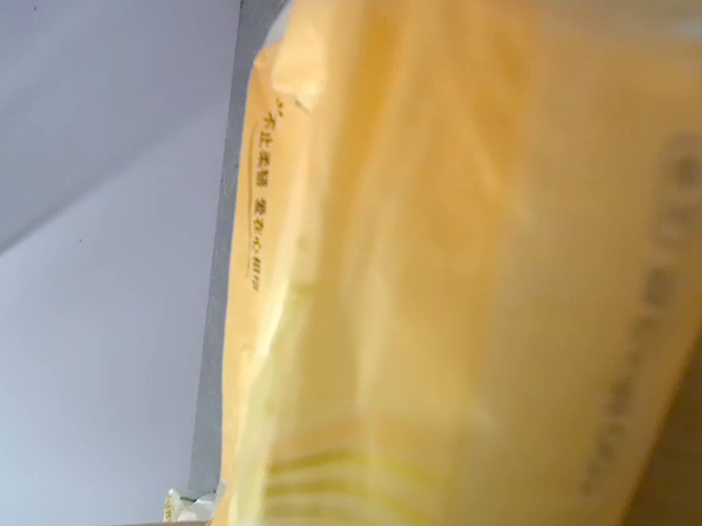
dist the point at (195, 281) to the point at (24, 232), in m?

roughly 0.169 m

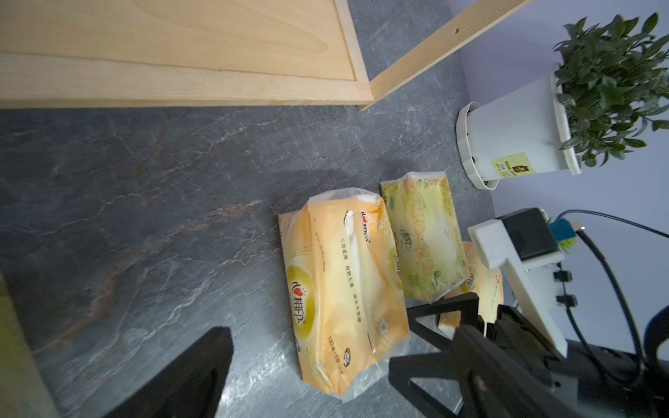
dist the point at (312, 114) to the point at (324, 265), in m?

roughly 0.140 m

